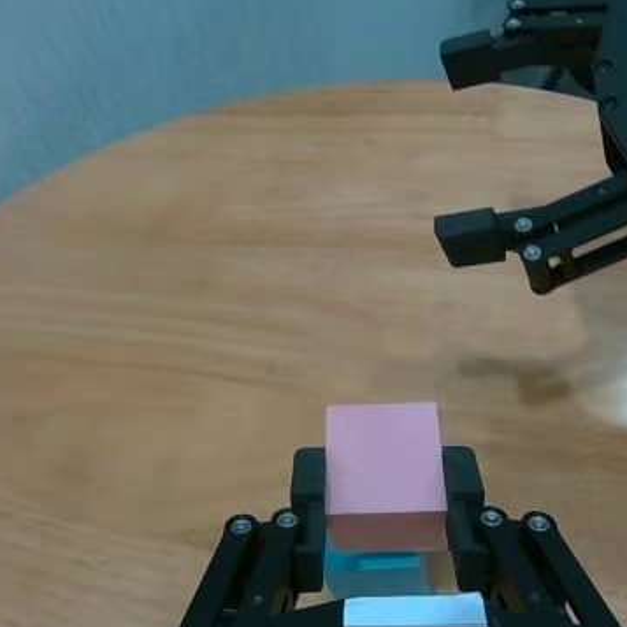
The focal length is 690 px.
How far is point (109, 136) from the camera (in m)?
0.530
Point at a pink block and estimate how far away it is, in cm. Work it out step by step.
Pixel: (387, 494)
Opposite edges: (383, 405), (387, 551)
Apparent span = √((387 - 383)² + (551 - 405)²) = 146 px
Physical span ≈ 3.8 cm
Distance = focal length · physical span / apparent span = 690 · 3.8 / 146 = 18.0 cm
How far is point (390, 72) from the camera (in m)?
0.912
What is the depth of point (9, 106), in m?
0.451
